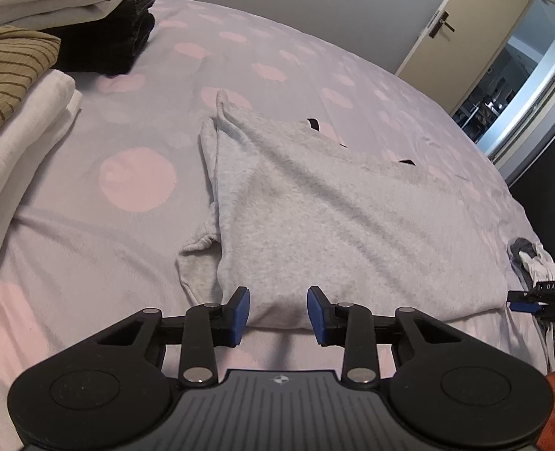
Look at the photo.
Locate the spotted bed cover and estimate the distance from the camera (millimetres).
(137, 176), 213 millimetres

